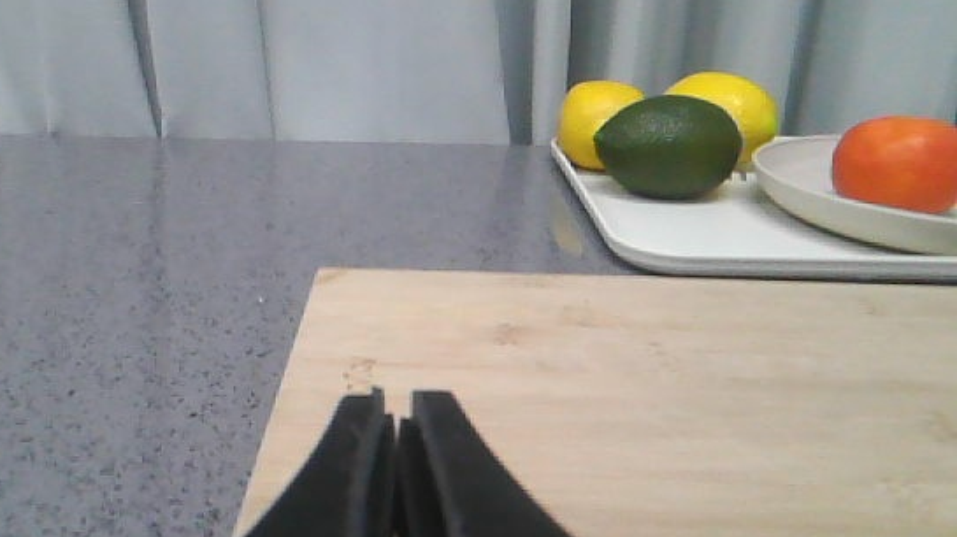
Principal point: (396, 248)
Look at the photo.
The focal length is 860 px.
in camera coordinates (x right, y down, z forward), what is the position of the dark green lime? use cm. (16.3, -6.1, 51.6)
